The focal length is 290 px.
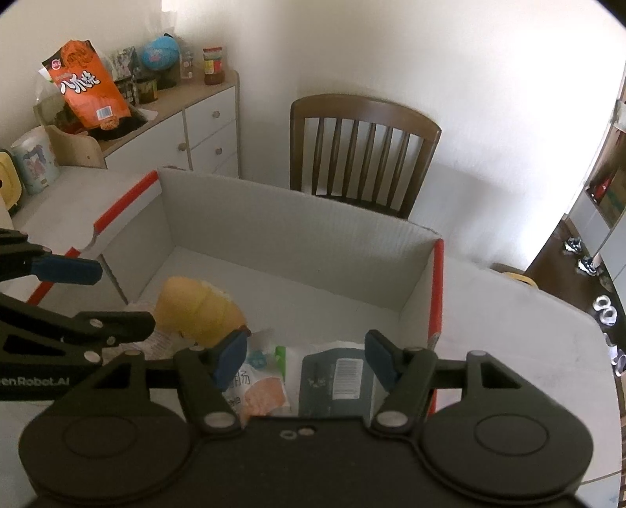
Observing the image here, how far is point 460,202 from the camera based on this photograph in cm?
95.8

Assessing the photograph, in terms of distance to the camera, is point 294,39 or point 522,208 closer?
point 294,39

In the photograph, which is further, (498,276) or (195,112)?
(195,112)

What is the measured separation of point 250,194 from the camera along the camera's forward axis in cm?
24.7

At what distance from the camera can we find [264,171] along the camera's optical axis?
3.648ft

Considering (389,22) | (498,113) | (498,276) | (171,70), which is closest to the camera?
(498,276)

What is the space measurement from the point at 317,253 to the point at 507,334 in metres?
0.245

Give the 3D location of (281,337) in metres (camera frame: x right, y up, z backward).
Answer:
(-0.028, -0.077, -0.261)

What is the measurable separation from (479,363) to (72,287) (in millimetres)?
269

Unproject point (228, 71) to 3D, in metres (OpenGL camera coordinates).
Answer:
(-0.290, 0.645, -0.855)

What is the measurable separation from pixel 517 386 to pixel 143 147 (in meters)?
0.737

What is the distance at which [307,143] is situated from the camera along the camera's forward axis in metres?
0.886

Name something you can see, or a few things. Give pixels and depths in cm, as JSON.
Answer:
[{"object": "soup sachet", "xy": [259, 391], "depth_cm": 20.1}, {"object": "dark packet", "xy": [337, 380], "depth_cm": 18.7}]

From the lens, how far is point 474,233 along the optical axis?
1.018 meters

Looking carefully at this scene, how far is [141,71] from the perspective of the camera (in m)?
0.734

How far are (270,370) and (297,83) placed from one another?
905 mm

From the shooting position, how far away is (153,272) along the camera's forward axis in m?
0.293

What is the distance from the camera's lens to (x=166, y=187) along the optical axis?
266mm
